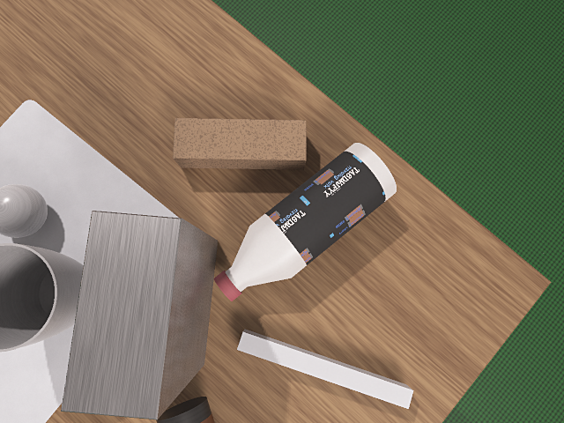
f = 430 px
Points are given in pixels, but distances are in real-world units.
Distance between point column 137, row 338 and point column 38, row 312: 23.1 cm
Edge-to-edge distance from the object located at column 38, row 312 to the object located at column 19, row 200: 3.1 cm
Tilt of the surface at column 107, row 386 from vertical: 90°
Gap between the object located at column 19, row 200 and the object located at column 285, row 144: 14.5 cm
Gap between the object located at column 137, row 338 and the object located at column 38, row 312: 4.7 cm
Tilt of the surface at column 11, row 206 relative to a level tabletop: 22°
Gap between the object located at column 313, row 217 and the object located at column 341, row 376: 3.4 cm
